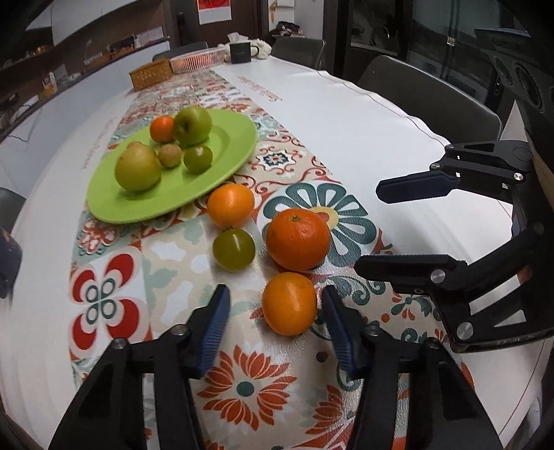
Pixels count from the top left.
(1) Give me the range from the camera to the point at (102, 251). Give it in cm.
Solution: It's about 15.5 cm away.
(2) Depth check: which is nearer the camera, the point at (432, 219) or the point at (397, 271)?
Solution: The nearer one is the point at (397, 271).
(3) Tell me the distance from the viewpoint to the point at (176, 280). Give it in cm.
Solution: Estimated at 14.1 cm.
